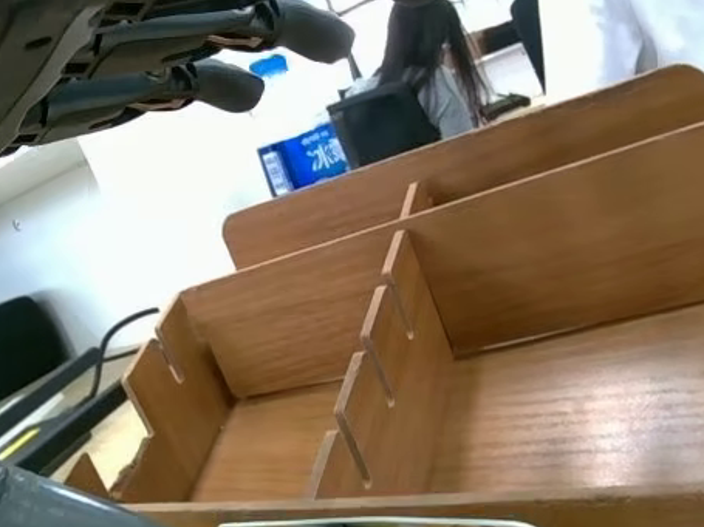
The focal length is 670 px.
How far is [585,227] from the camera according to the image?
21.5cm

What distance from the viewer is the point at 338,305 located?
26.5 cm

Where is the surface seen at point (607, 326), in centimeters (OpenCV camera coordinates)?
(8.6, 2.1, 22.5)

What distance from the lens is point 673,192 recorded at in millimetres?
202

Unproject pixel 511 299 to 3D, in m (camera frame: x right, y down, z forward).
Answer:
(0.055, 0.013, 0.233)

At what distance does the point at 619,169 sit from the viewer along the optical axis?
20.4 cm

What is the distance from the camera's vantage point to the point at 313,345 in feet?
0.912

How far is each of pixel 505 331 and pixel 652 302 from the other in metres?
0.049

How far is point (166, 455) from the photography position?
267mm

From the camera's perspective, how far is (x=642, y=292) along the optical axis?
0.713ft

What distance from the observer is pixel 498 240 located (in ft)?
0.744

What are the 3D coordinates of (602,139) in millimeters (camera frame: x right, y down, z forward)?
(87, -43, 234)

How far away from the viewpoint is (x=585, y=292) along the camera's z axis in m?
0.224
